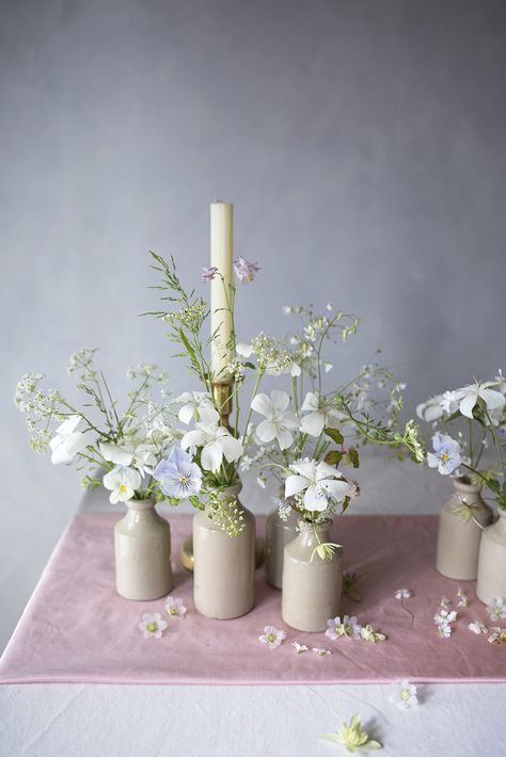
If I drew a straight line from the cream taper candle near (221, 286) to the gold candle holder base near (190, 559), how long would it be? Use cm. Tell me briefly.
Somewhere around 28.5 centimetres.
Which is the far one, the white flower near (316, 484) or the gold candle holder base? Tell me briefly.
I think the gold candle holder base.
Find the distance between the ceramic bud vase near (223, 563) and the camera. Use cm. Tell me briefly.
It's 98.8 centimetres away.
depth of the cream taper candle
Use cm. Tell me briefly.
Approximately 100.5 centimetres.
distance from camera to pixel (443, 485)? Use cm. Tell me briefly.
134.0 centimetres, roughly.
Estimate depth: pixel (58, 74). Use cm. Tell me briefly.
Around 146.3 centimetres.
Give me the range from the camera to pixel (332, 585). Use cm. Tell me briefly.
98.2 centimetres from the camera.
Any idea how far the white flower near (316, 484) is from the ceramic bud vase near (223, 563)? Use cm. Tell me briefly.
Straight line: 12.7 centimetres.
